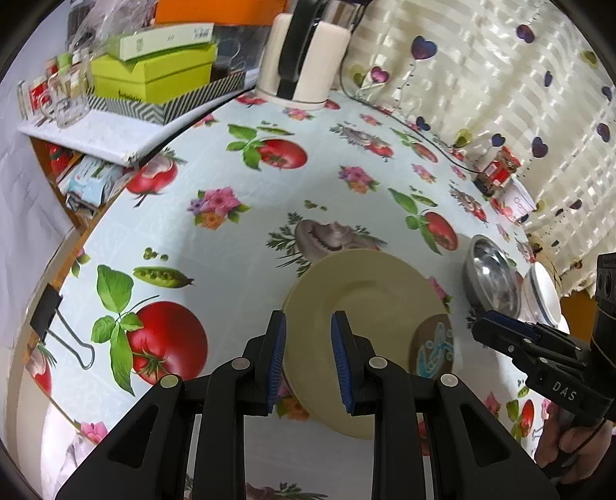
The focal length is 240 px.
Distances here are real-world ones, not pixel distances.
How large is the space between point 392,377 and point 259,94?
18.18 inches

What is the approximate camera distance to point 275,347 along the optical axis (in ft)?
0.287

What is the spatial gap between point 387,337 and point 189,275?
16.5 centimetres

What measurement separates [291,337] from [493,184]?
580 mm

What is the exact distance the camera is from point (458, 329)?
22.2cm

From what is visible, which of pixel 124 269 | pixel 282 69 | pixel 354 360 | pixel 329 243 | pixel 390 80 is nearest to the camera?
pixel 354 360

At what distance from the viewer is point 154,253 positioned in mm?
174

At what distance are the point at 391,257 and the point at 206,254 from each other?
0.519ft

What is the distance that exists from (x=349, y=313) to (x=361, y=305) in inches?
0.47

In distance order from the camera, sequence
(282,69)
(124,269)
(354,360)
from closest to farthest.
(354,360) < (124,269) < (282,69)

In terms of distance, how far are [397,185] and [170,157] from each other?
309 millimetres

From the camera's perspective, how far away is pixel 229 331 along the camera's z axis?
164mm

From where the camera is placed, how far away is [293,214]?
0.234 metres

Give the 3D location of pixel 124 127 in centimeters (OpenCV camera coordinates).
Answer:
(-28.1, -20.2, 24.2)

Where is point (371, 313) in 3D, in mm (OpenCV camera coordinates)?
(52, 43, 179)

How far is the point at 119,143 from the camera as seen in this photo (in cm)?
22.4

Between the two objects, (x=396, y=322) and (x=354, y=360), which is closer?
(x=354, y=360)

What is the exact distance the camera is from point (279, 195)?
243mm

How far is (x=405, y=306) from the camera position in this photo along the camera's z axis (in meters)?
0.187

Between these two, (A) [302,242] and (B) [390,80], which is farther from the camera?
(B) [390,80]

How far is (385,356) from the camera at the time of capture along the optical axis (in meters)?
0.164

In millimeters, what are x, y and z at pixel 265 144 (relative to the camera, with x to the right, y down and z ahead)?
(-54, -150, 283)

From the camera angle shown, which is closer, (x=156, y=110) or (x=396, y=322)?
(x=396, y=322)
